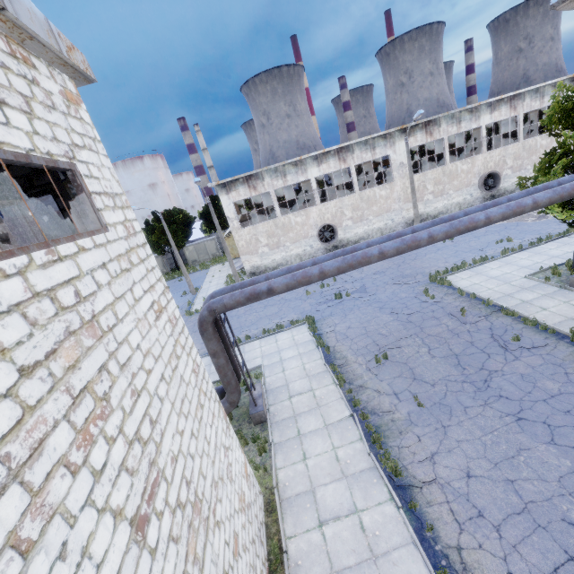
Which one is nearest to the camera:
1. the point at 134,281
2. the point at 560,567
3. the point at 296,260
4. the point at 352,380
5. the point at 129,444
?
the point at 129,444

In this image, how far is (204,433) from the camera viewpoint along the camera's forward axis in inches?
227

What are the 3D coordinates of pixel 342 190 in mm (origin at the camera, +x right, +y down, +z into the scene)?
(6000, -10488, 31219)

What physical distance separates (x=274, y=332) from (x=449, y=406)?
1032 centimetres

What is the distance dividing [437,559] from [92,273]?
883cm

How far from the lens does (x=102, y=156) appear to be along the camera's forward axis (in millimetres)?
5262

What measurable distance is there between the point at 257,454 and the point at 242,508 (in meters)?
3.60

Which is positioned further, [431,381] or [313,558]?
[431,381]

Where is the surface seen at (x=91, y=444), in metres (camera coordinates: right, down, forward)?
(-1.95, 1.57, 2.87)

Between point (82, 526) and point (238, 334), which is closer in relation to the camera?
point (82, 526)

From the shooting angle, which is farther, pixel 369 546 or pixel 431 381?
pixel 431 381

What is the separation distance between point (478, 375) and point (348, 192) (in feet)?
125

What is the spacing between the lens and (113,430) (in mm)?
3232

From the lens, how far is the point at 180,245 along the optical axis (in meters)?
45.5

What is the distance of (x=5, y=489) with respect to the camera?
78.6 inches

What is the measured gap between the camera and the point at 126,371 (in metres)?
3.83

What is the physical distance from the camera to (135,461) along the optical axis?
3.44 meters

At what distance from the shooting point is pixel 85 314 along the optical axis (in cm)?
340

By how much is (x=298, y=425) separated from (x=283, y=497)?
256cm

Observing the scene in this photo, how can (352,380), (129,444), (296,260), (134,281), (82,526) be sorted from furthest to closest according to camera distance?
(296,260) → (352,380) → (134,281) → (129,444) → (82,526)

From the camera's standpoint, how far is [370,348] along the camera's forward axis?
13.8 metres

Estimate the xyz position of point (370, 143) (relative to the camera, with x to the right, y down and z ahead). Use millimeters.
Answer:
(8017, -13676, 27438)

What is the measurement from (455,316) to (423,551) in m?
10.2
